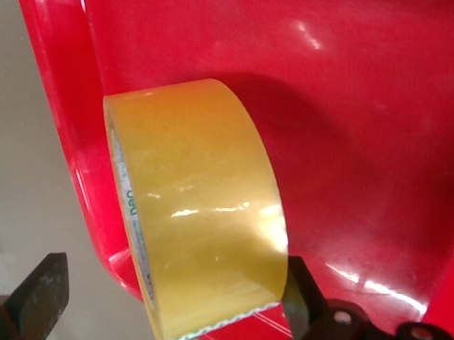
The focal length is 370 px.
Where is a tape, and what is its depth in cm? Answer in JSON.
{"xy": [203, 217], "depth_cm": 12.2}
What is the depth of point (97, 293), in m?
0.467
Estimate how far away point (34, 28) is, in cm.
21.3
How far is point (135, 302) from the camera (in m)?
0.408
